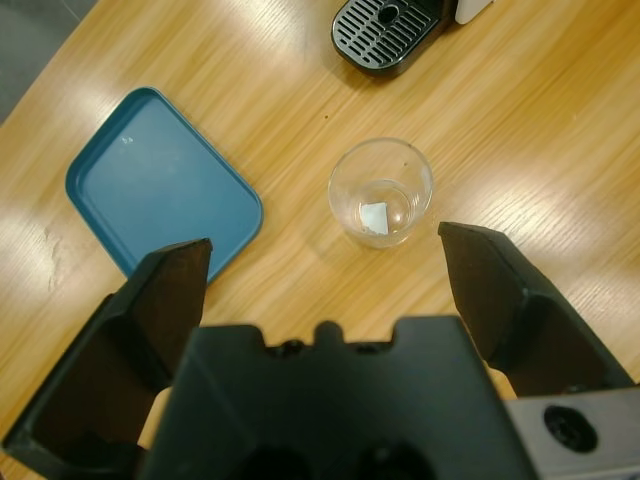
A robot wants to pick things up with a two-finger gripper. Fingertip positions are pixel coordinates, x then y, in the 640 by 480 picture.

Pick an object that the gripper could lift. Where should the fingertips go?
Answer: [[324, 195], [438, 176]]

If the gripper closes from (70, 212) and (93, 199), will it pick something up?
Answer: Yes

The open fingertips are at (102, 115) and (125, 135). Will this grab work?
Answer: Yes

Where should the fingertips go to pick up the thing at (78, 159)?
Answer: [[171, 132], [196, 103]]

